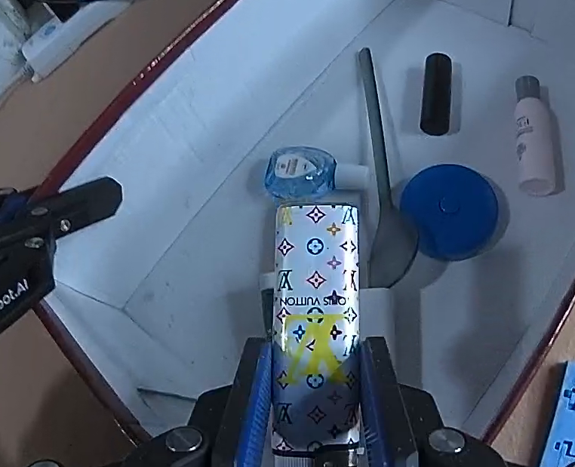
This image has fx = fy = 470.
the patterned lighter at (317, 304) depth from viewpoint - 119 mm
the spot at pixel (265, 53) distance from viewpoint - 243 mm
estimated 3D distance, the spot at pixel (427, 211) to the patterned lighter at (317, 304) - 123 mm
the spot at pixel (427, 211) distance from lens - 222 mm
